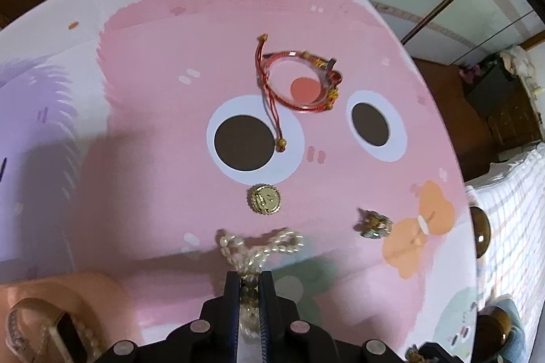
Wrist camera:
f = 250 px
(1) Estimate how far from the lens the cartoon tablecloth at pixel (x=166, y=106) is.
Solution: 157 mm
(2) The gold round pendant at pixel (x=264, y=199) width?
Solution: 22 mm
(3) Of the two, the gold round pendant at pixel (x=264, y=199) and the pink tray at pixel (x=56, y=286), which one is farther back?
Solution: the gold round pendant
